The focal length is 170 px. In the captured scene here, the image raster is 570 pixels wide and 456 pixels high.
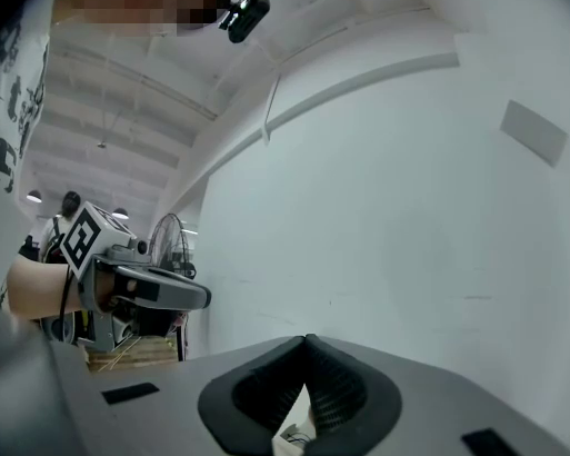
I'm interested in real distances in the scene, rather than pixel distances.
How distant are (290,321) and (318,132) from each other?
3.310 feet

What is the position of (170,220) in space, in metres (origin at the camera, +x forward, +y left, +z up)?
(1.023, 0.753, 0.063)

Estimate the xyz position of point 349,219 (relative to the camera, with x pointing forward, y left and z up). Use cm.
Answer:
(63.6, -25.3, 3.7)

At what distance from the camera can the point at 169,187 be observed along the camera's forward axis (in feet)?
13.091

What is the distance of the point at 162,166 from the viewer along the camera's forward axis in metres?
3.841

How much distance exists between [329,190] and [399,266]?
437mm

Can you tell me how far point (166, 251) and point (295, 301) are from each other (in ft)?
2.941

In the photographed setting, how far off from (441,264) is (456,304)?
0.130 m

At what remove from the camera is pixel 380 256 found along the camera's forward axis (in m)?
0.514

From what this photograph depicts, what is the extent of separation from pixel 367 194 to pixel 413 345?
562 mm

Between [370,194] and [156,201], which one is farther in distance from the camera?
[156,201]

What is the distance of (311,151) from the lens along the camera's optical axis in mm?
897

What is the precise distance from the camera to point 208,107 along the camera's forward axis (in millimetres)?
2404

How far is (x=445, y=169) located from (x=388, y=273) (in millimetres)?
427

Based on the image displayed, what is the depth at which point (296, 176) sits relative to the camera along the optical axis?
92.3 cm

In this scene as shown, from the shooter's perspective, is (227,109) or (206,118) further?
(206,118)

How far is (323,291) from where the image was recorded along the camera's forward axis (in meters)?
0.618

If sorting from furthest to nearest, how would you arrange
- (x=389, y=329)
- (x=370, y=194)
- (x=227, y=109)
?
(x=227, y=109) → (x=370, y=194) → (x=389, y=329)

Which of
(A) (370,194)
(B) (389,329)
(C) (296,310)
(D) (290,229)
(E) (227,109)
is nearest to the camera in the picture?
(B) (389,329)

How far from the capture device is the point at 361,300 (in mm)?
509

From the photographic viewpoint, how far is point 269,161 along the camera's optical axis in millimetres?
1149

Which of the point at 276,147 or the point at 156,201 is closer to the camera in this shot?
the point at 276,147

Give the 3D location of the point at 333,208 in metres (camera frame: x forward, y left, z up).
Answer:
(0.699, -0.206, 0.086)
